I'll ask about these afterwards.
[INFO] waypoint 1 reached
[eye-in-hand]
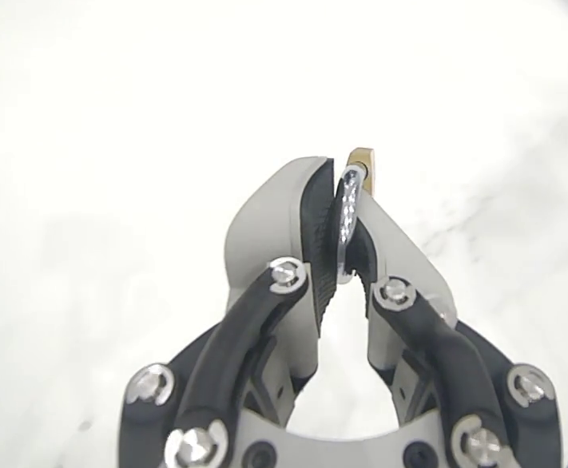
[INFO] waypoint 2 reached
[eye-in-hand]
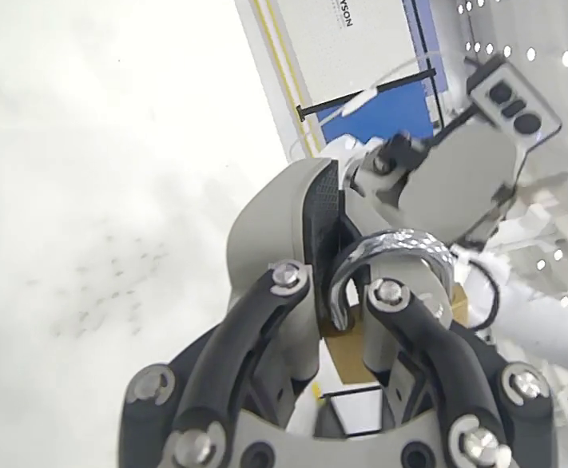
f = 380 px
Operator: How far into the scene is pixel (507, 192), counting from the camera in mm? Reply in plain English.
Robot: It's 153 millimeters away.
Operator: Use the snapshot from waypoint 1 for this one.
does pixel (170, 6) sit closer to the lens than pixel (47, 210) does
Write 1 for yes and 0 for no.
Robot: 0
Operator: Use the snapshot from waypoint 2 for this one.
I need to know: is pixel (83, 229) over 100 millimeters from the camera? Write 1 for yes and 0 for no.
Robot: 1
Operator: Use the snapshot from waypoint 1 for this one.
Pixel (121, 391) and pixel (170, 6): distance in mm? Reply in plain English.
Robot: It's about 314 millimeters.
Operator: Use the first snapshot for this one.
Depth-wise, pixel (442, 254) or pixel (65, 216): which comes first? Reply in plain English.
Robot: It's pixel (65, 216).
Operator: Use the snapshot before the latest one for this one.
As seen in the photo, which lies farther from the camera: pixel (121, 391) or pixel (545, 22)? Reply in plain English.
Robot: Pixel (545, 22) is deeper.
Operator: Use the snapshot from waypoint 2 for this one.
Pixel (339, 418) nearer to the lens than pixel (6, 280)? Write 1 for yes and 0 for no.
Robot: 0
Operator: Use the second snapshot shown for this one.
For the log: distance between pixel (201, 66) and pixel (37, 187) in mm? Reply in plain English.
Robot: Roughly 295 millimeters.
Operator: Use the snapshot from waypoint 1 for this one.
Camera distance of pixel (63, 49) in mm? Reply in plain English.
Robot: 311 millimeters.
